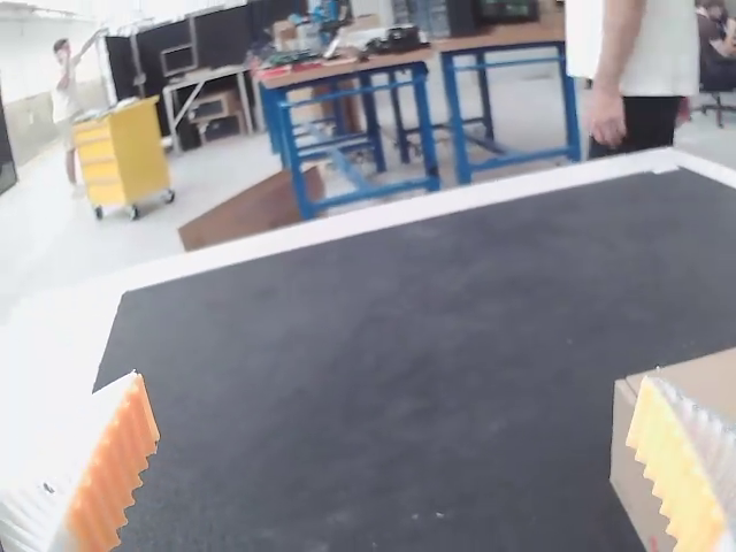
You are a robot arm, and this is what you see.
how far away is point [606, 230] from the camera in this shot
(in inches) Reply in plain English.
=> Looking through the camera, point [606, 230] is about 32.8 inches away.
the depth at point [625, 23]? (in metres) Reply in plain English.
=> The range from the camera to point [625, 23] is 1.328 metres.
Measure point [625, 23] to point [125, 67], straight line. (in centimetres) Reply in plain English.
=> As the crow flies, point [625, 23] to point [125, 67] is 731.0 centimetres.
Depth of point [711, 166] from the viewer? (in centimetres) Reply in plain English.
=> The camera sees point [711, 166] at a depth of 106.1 centimetres.
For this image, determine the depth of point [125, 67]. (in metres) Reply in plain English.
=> Seen from the camera, point [125, 67] lies at a depth of 7.012 metres.
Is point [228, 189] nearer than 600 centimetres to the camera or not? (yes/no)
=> Yes
